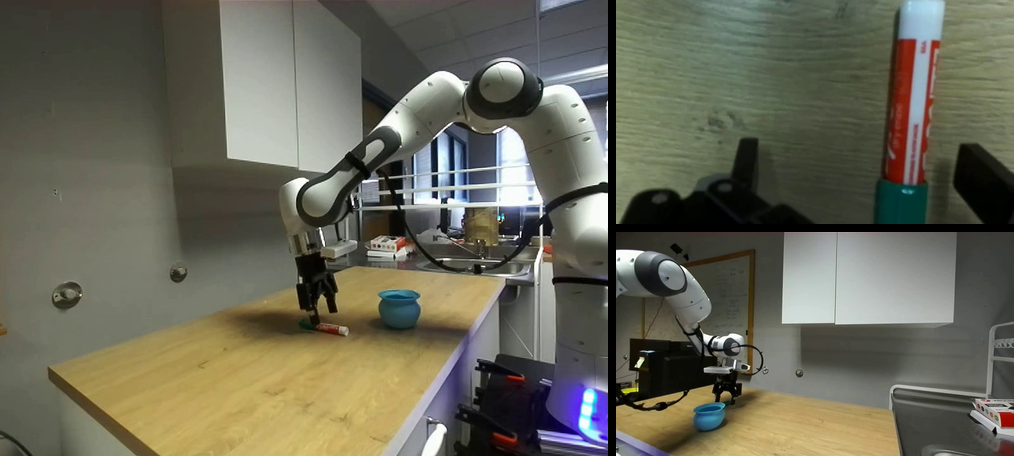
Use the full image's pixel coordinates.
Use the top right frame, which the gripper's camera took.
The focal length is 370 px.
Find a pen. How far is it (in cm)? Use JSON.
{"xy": [911, 104], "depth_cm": 16.2}
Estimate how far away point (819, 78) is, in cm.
17.4
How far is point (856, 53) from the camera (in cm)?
17.3
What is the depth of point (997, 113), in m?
0.176
